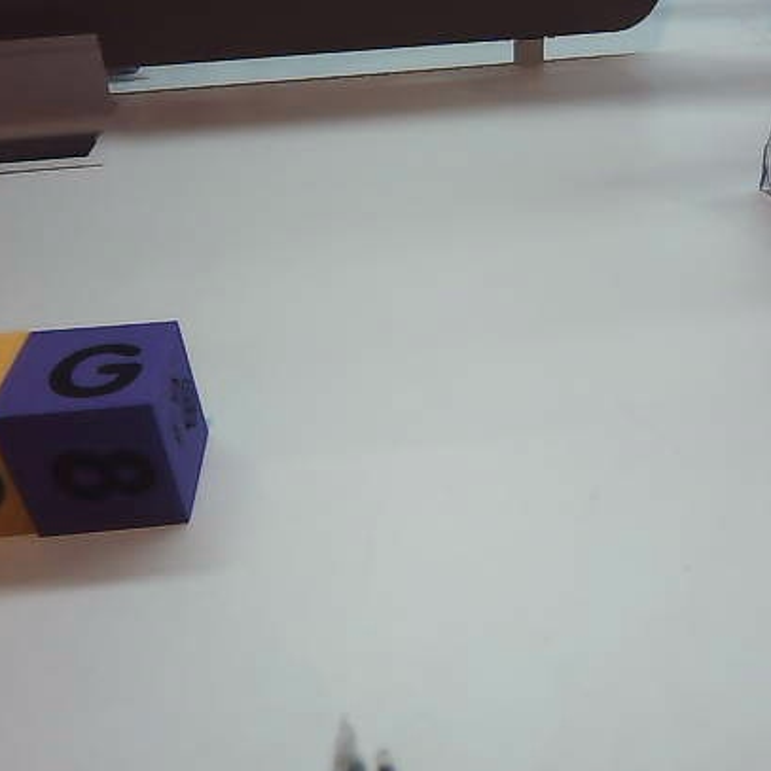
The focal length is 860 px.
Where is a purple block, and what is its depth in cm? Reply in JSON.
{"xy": [93, 417], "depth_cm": 26.6}
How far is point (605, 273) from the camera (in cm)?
42.3
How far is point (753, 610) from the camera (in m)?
0.256
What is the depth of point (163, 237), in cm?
47.5
